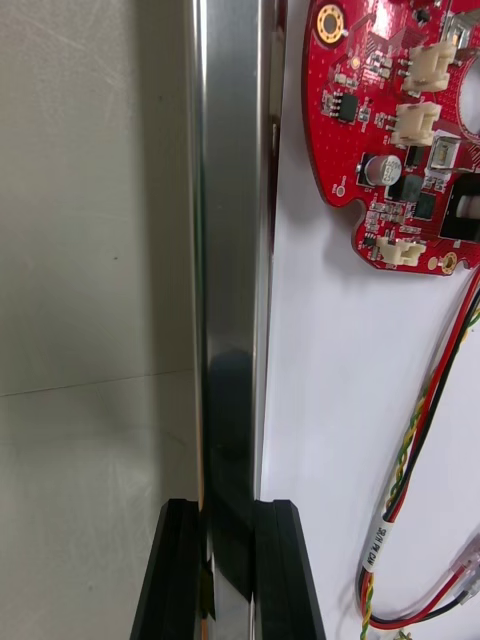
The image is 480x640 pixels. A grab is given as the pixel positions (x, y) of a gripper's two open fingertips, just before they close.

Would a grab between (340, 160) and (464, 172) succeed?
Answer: No

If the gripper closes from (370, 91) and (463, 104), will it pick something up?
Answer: Yes

